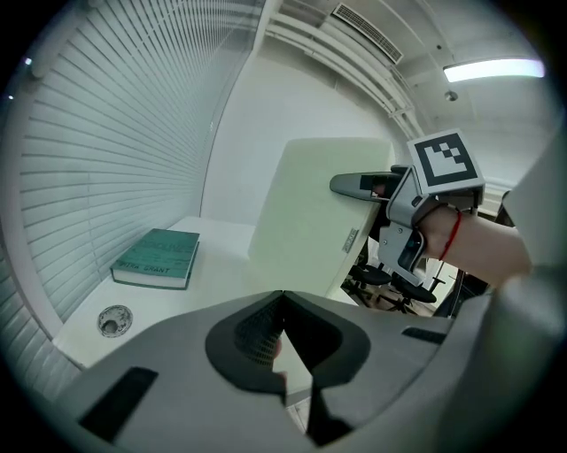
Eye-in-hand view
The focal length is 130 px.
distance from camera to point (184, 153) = 20.0 inches
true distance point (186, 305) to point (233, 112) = 54.8 inches
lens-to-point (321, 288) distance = 7.8 inches
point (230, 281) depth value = 11.8 inches
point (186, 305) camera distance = 7.7 inches
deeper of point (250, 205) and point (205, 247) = point (250, 205)
